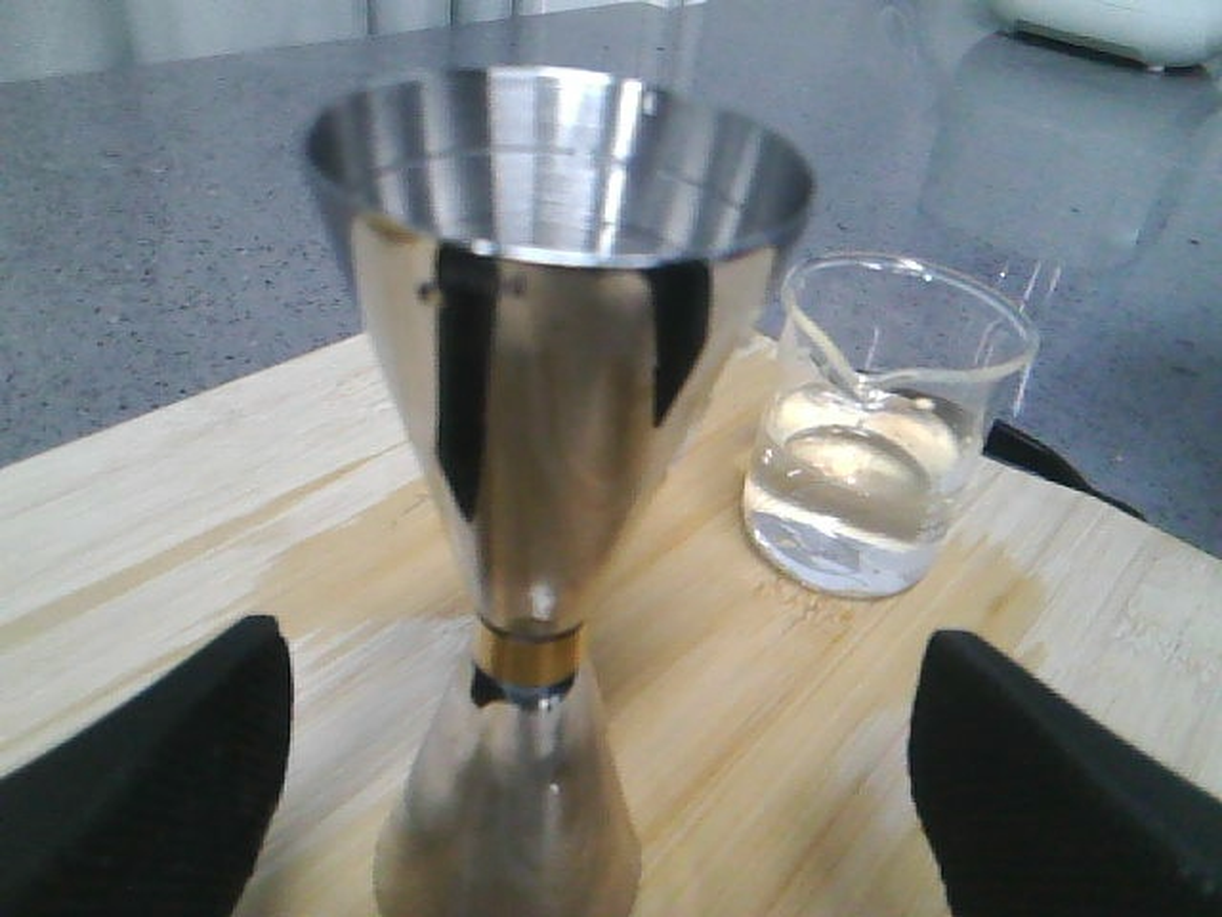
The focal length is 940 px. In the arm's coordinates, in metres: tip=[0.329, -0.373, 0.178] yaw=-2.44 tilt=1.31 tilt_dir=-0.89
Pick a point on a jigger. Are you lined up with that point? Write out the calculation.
Jigger: at (608, 300)
Where the gripper would land if lowered straight down: (609, 687)
Gap right in the picture ~ -0.008 m
Gap up in the picture ~ -0.011 m (as if seen from straight overhead; perspective puts the point's pixel above the landing spot)
Picture right, in the arm's axes = (cos(yaw), sin(yaw)) = (cos(-2.44), sin(-2.44)) = (-0.764, -0.645)
Picture up, in the arm's axes = (-sin(yaw), cos(yaw)) = (0.645, -0.764)
Move = gap right * picture right + gap up * picture up = -0.008 * (-0.764, -0.645) + (-0.011) * (0.645, -0.764) = (-0.001, 0.014) m
Target = tip + move = (0.329, -0.373) + (-0.001, 0.014) = (0.328, -0.359) m
Length of the move = sqrt((-0.001)**2 + 0.014**2) = 0.014 m
Lined up (within 0.02 m)? 0.014 < 0.02, so yes
